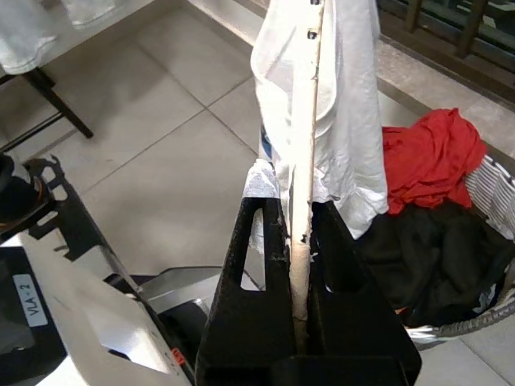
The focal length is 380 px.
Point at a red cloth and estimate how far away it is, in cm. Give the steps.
Position in the image: (434, 151)
Opposite edges: (431, 111), (438, 204)
Apparent span = sqrt((438 - 431)^2 + (204 - 111)^2) = 93 px
True span: about 16.2 cm
Distance = focal length * true span / apparent span = 380 * 16.2 / 93 = 66.2 cm
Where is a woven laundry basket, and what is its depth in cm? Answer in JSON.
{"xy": [497, 192], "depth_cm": 62.0}
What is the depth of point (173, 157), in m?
1.21
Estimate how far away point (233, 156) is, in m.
1.17
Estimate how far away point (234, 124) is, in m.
1.24
